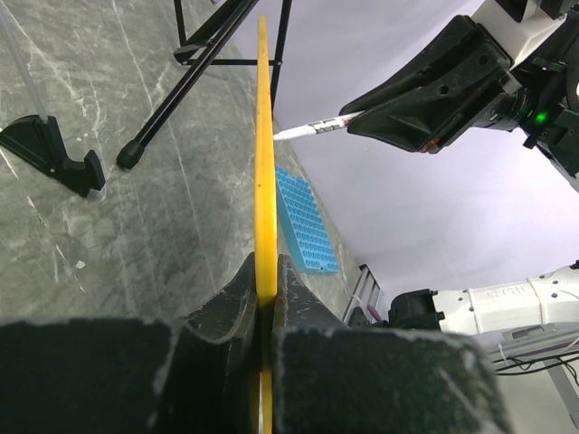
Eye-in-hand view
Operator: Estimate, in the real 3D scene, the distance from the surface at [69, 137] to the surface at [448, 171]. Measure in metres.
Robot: 0.683
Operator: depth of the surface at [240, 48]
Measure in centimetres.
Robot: 81.6
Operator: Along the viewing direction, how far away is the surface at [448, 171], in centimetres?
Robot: 74.0
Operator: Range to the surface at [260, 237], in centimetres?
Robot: 9.7
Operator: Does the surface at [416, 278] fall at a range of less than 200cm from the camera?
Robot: yes
